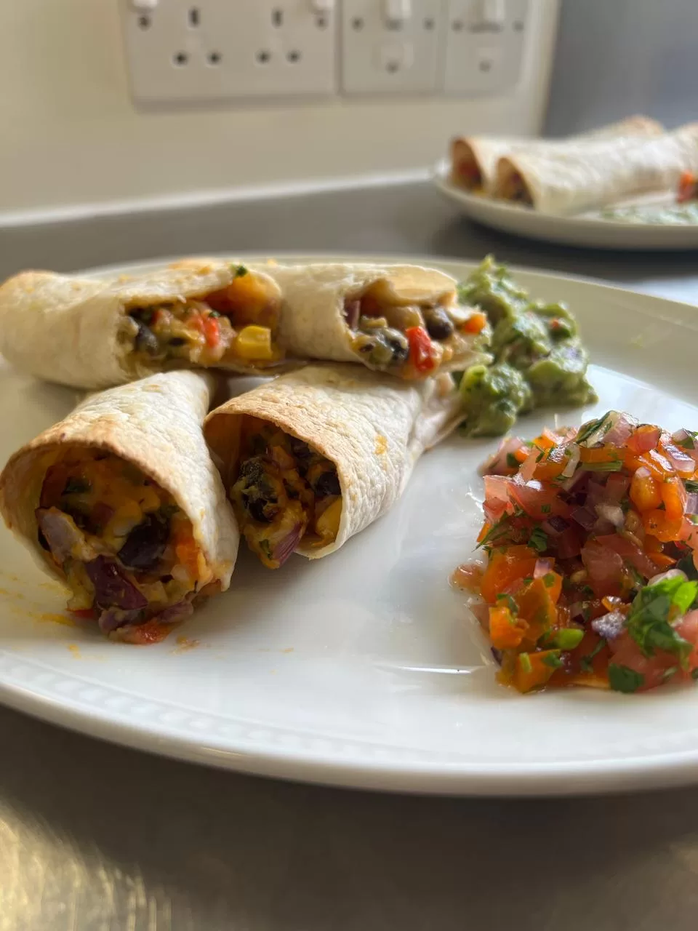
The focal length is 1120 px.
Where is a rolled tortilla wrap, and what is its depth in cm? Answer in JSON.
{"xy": [323, 452], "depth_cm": 31.0}
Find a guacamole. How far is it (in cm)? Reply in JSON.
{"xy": [520, 355], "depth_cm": 41.7}
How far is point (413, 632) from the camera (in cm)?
29.8
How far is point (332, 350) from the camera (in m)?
0.37
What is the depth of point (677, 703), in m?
0.26
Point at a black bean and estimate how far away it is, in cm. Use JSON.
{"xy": [145, 542], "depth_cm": 29.4}
